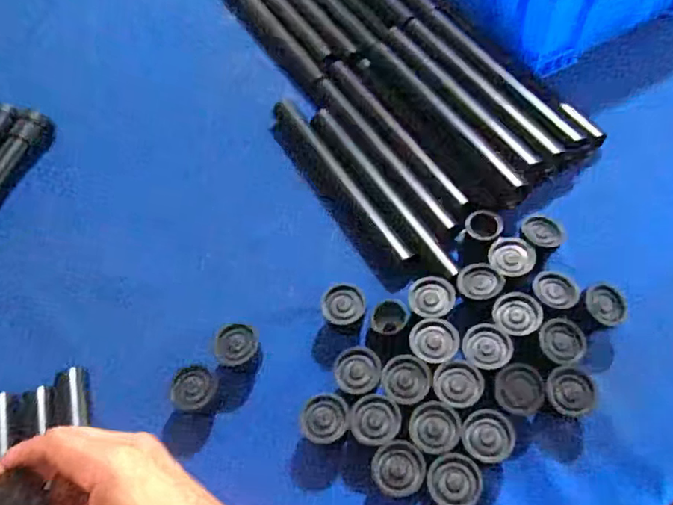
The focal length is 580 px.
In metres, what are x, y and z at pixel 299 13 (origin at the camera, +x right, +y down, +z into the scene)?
(-0.042, -0.270, 0.658)

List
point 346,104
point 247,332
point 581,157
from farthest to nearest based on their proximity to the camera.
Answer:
point 346,104
point 581,157
point 247,332

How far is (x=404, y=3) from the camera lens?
0.626 m

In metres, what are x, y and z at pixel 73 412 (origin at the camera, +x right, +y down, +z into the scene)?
(-0.197, 0.120, 0.444)

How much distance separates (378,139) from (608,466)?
13.13 inches

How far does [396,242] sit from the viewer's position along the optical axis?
0.491m

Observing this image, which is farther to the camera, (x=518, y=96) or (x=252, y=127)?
(x=252, y=127)

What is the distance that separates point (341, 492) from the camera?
412mm

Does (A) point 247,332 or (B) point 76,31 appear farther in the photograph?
(B) point 76,31

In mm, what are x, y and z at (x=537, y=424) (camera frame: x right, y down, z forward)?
(140, 120, 399)

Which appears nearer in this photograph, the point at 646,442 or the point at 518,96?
the point at 646,442

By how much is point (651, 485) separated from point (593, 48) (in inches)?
16.86

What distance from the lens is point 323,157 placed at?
551 millimetres

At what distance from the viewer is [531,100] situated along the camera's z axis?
0.528m

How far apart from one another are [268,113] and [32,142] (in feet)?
0.787

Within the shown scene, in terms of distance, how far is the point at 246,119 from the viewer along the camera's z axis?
0.595 metres

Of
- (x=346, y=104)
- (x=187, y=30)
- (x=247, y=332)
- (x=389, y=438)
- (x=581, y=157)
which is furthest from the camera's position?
(x=187, y=30)

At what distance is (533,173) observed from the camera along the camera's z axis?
49.3 centimetres

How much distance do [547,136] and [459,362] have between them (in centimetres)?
22.3

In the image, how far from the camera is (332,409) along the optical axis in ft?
1.354

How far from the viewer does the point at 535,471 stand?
395 millimetres

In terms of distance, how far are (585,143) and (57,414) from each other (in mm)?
490

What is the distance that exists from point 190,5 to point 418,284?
0.472m
